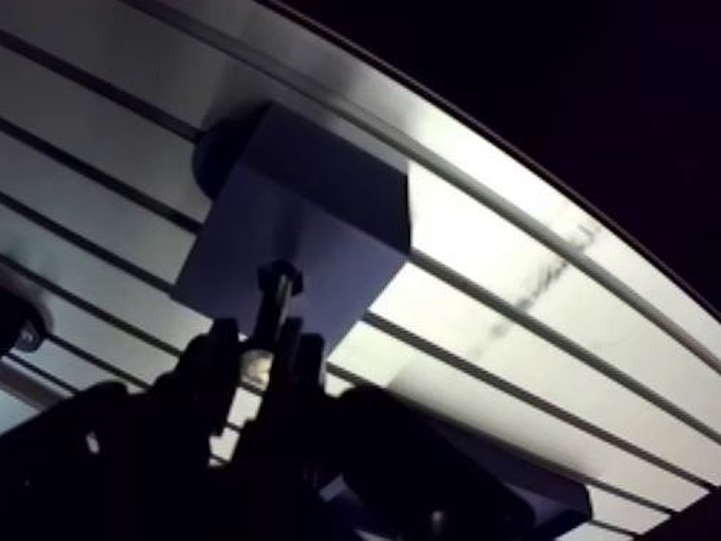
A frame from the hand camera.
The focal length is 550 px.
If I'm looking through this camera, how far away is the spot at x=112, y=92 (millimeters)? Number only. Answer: 249
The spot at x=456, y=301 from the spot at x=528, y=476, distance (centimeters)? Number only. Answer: 17.1
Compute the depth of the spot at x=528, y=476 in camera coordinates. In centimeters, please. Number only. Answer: 38.0
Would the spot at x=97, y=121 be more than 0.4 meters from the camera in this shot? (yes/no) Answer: no
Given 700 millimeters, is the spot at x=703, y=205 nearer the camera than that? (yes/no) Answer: no
